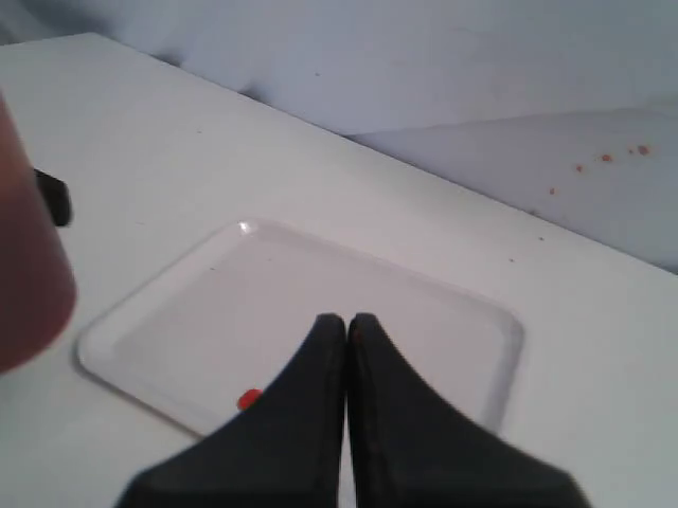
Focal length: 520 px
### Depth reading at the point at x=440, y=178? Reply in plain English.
In this image, the depth of the point at x=440, y=178 is roughly 57.7 cm.

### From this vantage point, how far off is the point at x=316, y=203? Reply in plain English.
The distance from the camera to the point at x=316, y=203 is 51.4 cm.

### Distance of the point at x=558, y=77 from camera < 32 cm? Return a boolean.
False

